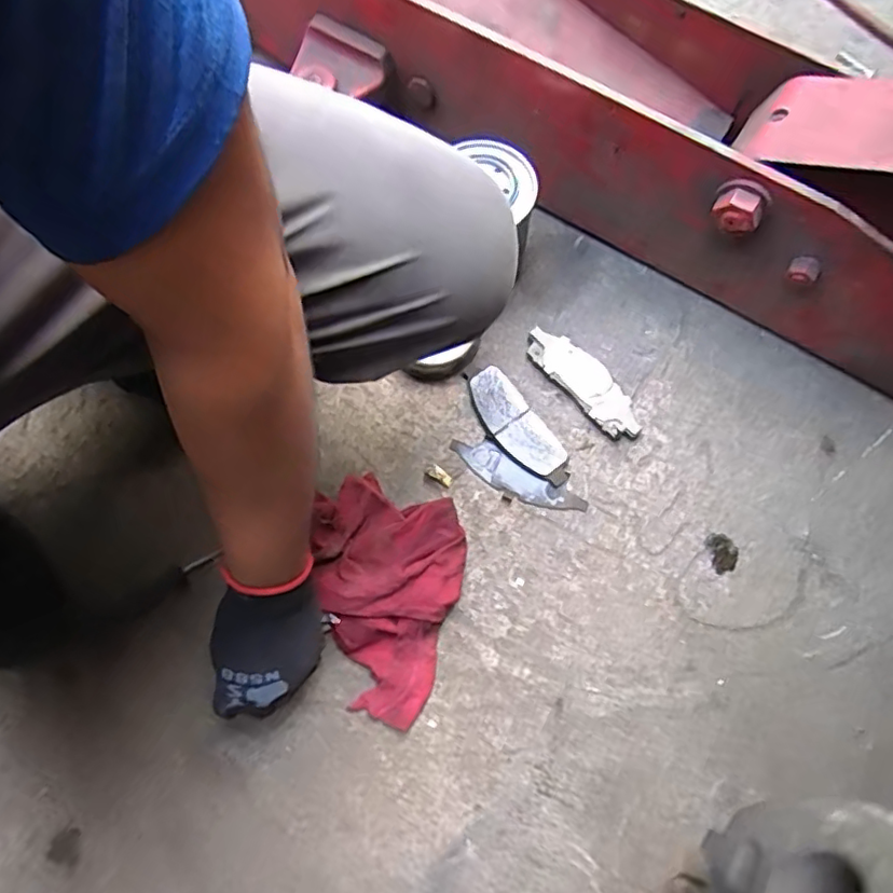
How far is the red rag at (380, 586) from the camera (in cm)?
56.3
